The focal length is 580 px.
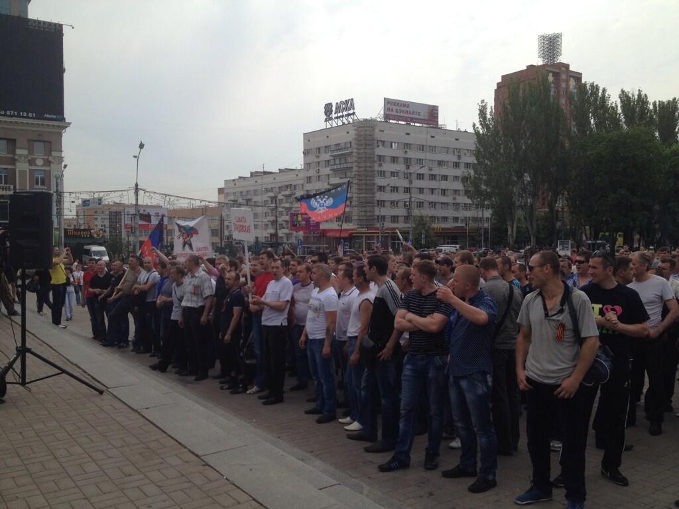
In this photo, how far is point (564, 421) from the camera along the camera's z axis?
465 centimetres

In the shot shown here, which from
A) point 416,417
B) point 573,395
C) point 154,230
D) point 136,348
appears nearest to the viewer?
point 573,395

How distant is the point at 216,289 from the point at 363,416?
448 cm

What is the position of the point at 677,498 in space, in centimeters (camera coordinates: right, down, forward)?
(290, 210, 496)

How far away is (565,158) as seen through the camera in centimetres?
5034

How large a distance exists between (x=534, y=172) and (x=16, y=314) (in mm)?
44550

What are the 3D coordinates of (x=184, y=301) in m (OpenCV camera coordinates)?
(-2.69, 0.81, 10.04)

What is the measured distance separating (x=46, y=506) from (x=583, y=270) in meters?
7.22

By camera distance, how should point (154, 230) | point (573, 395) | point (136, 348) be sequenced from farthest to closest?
point (154, 230) > point (136, 348) > point (573, 395)

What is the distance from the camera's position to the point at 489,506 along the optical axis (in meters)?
4.80

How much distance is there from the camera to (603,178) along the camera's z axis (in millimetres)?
47062

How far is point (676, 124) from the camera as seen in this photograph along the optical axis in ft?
167

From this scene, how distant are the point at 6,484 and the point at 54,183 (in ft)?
256

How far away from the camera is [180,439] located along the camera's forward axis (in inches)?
237

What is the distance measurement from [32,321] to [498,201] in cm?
4498

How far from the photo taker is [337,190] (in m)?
20.8

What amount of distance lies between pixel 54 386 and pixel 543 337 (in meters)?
7.09

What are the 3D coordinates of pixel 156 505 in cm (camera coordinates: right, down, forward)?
(-144, 198, 455)

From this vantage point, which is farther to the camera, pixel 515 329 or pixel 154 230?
pixel 154 230

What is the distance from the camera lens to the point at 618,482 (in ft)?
17.2

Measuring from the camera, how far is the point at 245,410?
802cm

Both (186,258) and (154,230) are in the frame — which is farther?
(154,230)

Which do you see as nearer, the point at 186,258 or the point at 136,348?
the point at 186,258
